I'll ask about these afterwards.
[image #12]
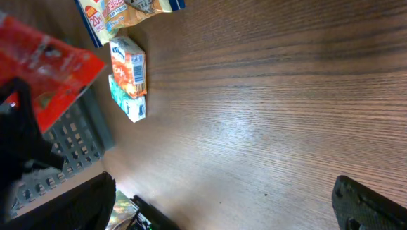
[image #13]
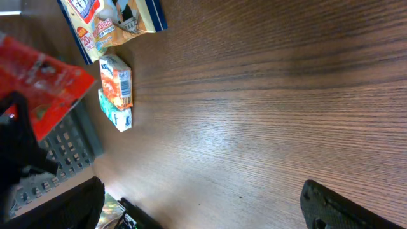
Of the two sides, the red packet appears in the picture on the left.
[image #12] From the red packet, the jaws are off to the right as seen in the photo.
